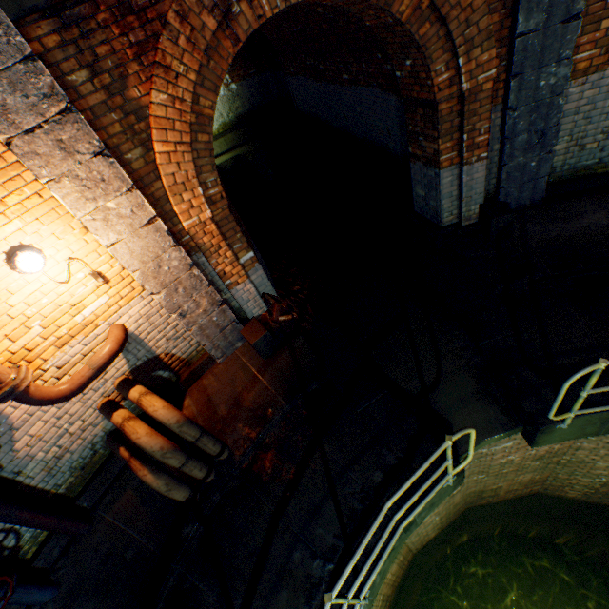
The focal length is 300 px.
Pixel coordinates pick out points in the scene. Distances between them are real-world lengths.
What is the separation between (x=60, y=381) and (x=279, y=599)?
3400 mm

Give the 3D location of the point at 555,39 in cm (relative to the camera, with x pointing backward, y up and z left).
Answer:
(-357, 311, -294)

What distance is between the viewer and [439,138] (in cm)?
454

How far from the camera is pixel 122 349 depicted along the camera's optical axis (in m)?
3.71

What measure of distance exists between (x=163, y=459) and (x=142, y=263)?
2296mm

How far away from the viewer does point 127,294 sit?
387cm

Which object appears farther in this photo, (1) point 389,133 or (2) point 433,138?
(1) point 389,133

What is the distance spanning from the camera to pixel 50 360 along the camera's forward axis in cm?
347

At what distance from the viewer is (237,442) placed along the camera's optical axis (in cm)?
434

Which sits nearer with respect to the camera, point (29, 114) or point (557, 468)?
point (29, 114)

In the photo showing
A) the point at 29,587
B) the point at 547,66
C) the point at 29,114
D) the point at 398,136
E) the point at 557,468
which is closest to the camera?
the point at 29,114

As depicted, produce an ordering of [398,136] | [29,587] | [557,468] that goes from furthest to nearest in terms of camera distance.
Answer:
1. [398,136]
2. [557,468]
3. [29,587]

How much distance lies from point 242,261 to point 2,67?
2973mm

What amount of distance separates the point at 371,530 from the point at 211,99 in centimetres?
449

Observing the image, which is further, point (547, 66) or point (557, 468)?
point (557, 468)

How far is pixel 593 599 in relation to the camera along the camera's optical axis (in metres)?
9.17

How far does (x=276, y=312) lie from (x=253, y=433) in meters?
1.96

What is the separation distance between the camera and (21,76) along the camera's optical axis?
2.52m

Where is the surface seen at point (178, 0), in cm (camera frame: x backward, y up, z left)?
(-284, 283, 117)

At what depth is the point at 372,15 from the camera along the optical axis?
380 centimetres

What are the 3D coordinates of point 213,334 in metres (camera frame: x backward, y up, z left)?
(-4.70, -0.46, 1.40)

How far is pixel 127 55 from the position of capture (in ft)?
9.72

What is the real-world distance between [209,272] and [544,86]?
506cm
